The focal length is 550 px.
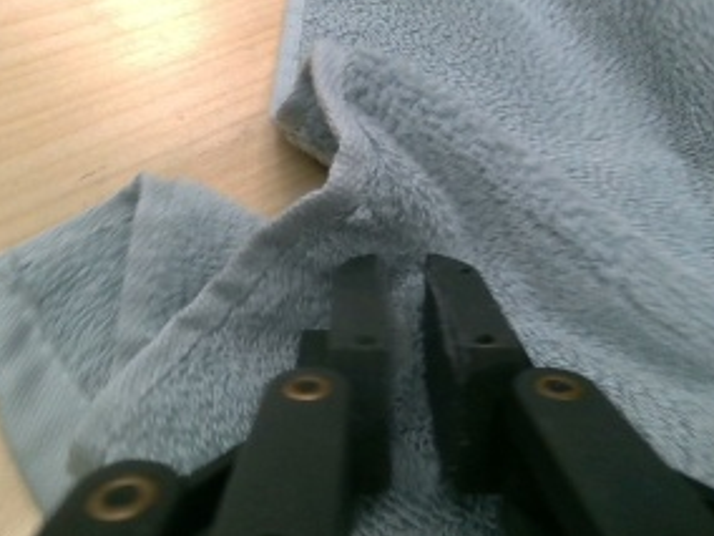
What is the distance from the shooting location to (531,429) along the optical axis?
0.216 feet

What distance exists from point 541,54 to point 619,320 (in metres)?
0.10

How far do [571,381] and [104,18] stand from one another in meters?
0.17

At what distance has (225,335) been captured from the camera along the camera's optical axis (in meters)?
0.10

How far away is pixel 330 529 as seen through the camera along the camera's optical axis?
0.165ft

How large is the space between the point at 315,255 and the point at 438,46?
99mm

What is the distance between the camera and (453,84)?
0.536 feet

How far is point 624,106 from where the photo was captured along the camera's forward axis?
0.17m

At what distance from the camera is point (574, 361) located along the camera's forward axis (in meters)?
0.11

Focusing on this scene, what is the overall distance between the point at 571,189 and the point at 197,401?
0.09m

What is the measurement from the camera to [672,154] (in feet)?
0.53

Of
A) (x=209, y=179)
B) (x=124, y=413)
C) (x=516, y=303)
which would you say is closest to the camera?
(x=124, y=413)

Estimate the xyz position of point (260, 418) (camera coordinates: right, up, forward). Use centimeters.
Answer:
(-1.2, -1.8, 6.5)

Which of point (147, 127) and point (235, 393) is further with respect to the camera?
point (147, 127)

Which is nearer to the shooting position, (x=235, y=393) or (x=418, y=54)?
(x=235, y=393)

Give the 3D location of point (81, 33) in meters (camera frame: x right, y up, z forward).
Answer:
(-0.083, 0.071, 0.163)

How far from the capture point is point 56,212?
0.431ft

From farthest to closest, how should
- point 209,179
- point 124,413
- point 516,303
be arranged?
point 209,179
point 516,303
point 124,413

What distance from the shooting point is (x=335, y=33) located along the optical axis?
170mm

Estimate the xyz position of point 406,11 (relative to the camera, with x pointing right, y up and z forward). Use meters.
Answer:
(0.016, 0.083, 0.176)

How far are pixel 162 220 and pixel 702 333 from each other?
113 millimetres

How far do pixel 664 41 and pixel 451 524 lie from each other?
0.16 m

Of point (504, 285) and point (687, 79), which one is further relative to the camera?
point (687, 79)
